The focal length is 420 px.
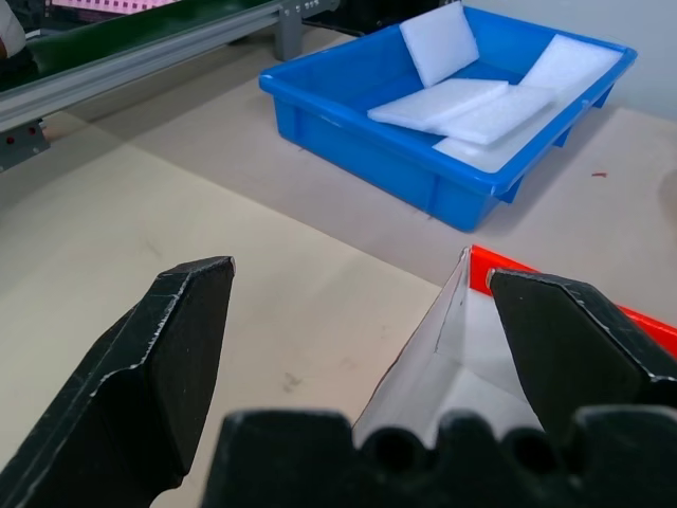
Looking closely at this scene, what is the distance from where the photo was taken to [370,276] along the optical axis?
281 mm

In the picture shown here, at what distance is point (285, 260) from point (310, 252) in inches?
0.76

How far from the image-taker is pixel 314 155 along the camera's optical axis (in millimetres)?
385

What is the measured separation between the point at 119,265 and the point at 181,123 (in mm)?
198

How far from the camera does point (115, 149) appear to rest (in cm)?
38.6

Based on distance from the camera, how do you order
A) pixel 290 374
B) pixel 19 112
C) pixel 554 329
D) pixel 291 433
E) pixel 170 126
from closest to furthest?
pixel 291 433 < pixel 554 329 < pixel 290 374 < pixel 19 112 < pixel 170 126

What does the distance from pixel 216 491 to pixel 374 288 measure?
0.234 m

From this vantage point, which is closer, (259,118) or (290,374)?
(290,374)

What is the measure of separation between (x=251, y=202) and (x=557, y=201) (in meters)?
0.251

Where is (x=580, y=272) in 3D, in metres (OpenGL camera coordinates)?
(0.168, -0.015, -0.281)

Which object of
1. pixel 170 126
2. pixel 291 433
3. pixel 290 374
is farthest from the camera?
pixel 170 126

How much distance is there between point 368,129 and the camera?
0.309 m

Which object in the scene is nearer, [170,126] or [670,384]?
[670,384]

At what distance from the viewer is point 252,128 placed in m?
0.418

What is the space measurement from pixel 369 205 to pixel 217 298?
25.8 centimetres

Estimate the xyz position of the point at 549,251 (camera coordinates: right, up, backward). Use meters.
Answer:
(0.154, 0.000, -0.296)

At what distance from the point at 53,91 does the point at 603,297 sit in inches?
15.90

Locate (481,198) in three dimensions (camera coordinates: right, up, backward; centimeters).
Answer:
(10.3, 3.7, -28.9)

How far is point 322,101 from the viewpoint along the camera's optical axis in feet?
1.100

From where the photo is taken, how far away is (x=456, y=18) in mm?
518

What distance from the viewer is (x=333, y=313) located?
258mm

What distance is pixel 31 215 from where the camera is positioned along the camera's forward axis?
1.042ft

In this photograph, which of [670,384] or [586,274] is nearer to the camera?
[670,384]
